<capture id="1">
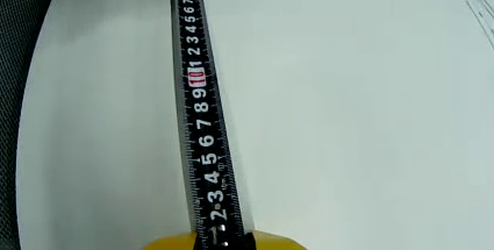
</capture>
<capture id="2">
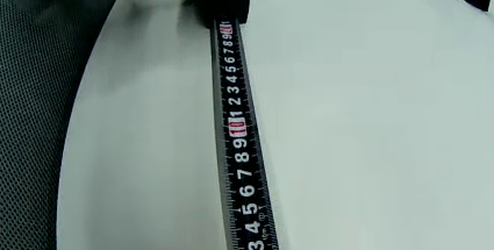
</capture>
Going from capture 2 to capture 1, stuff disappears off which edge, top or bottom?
Top
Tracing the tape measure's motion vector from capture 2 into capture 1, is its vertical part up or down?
Up
